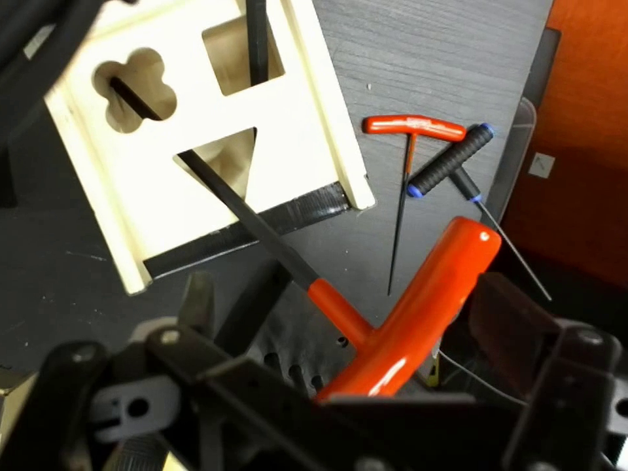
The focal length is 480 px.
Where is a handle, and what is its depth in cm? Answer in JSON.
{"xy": [444, 164], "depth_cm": 37.5}
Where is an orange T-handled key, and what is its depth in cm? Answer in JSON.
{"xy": [415, 125], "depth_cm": 36.8}
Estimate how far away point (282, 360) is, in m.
0.37
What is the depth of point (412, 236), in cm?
39.7
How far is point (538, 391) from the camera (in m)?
0.09
